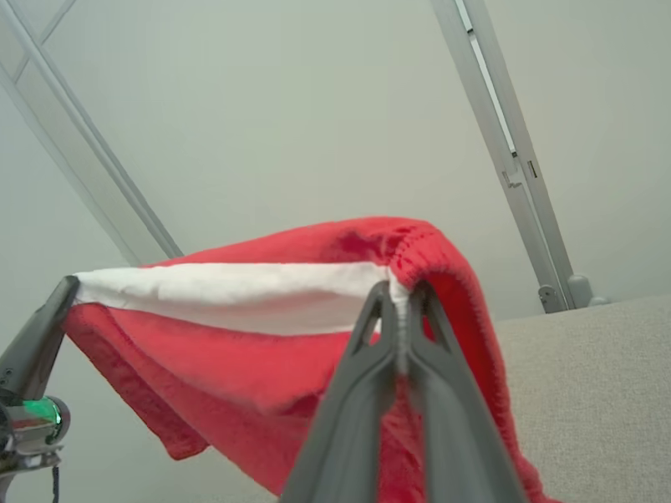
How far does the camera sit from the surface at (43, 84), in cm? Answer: 115.4 centimeters
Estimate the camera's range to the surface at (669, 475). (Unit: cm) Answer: 27.6 centimeters
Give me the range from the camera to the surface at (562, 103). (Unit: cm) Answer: 66.8 centimeters
